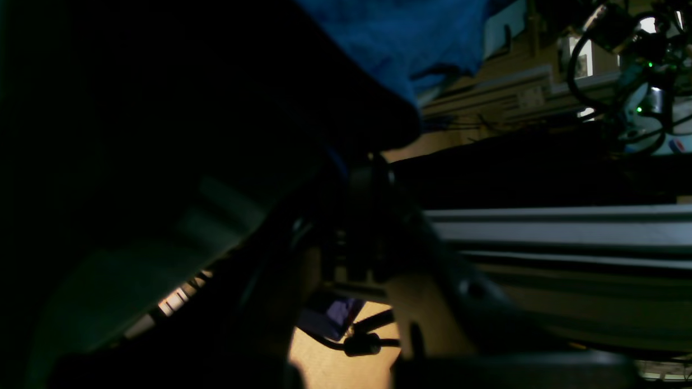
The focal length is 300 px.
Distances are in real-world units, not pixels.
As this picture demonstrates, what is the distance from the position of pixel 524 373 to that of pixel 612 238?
0.571 feet

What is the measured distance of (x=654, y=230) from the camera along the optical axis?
15.7 centimetres

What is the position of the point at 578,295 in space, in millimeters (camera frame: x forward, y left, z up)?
(160, -125, -55)

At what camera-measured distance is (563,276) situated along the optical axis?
0.161 meters

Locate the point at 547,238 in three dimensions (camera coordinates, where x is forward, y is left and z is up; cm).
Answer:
(18.0, -12.2, -2.7)

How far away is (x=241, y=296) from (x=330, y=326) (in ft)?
0.873

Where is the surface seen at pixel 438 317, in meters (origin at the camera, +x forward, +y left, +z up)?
(0.063, -0.020, -0.026)

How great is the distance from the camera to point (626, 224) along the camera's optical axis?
0.548 ft

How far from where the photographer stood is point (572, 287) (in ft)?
0.525

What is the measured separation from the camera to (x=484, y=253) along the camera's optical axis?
0.189 meters

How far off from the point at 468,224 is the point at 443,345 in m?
0.175

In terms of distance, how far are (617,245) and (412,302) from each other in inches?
5.96

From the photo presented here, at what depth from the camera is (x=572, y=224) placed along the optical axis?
183 millimetres

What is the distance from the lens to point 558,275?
162mm

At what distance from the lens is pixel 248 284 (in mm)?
62

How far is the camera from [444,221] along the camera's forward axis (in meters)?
0.235

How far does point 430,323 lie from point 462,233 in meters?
0.161
